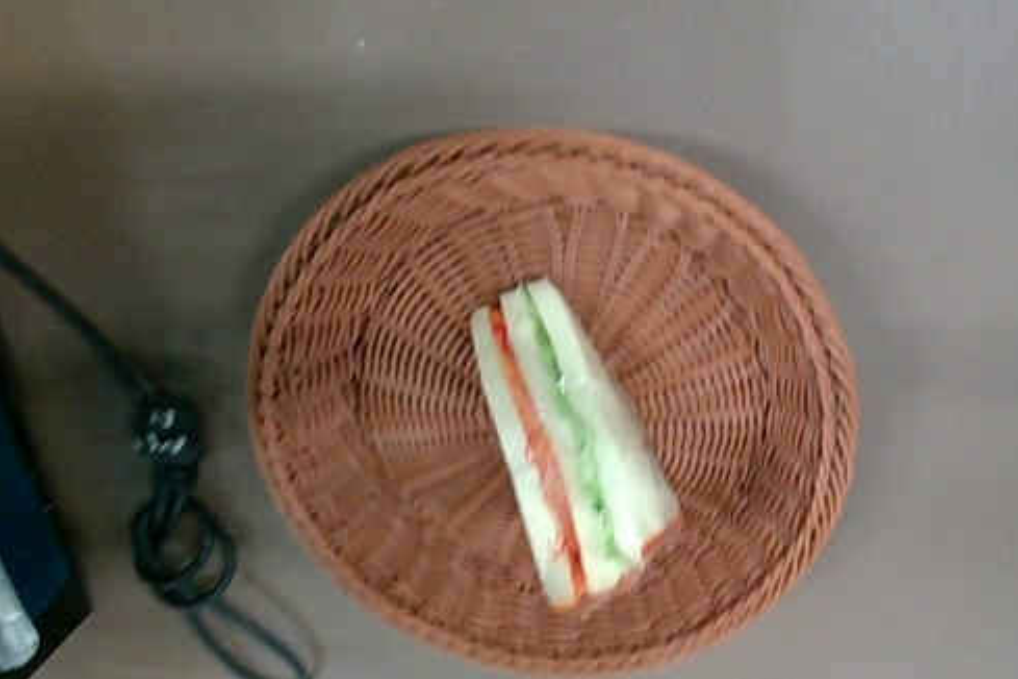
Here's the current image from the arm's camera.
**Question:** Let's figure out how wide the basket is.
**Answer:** Approx. 28.8 centimetres.

